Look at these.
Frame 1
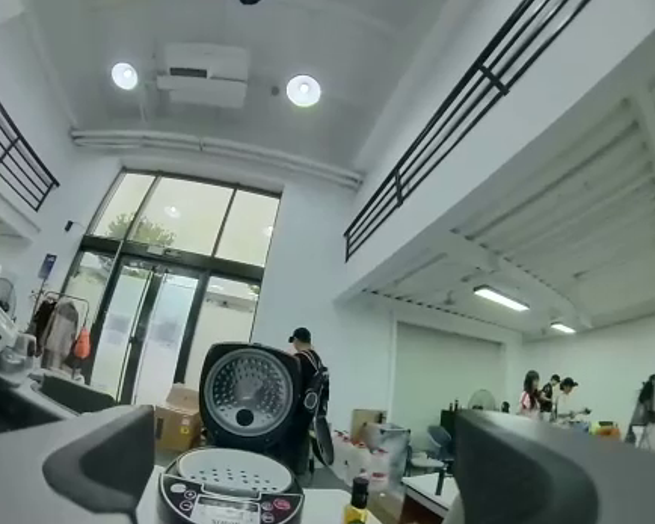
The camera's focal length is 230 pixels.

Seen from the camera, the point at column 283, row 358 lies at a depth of 0.55 meters.
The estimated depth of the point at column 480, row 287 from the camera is 2.49 meters.
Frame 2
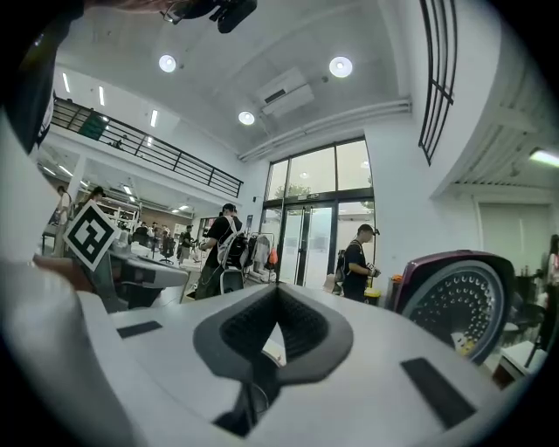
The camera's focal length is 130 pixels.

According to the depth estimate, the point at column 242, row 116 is 3.46 meters from the camera.
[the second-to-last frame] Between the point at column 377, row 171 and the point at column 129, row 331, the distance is 4.78 meters.
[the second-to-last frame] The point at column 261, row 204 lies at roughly 4.40 meters from the camera.
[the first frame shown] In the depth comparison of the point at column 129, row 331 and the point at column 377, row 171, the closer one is the point at column 129, row 331.
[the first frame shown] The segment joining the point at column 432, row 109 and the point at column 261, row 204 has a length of 3.25 meters.
